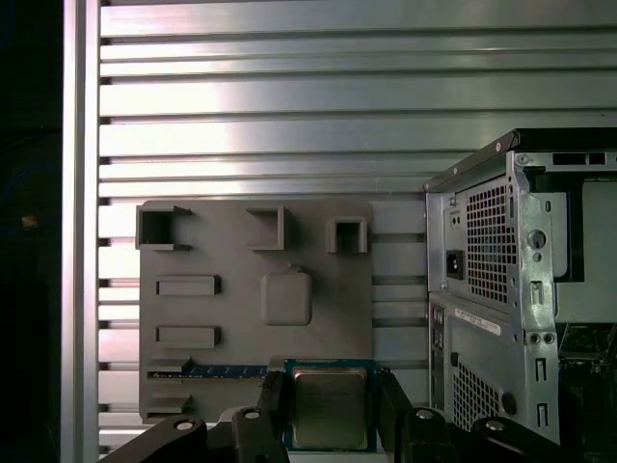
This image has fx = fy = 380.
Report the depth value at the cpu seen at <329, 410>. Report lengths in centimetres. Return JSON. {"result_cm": 15}
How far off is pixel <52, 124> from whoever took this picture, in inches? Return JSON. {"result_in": 49}
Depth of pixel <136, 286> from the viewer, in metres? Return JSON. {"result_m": 0.37}
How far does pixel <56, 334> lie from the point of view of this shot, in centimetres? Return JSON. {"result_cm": 121}
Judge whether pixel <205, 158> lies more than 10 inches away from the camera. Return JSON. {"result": true}
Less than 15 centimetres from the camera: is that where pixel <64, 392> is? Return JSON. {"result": false}
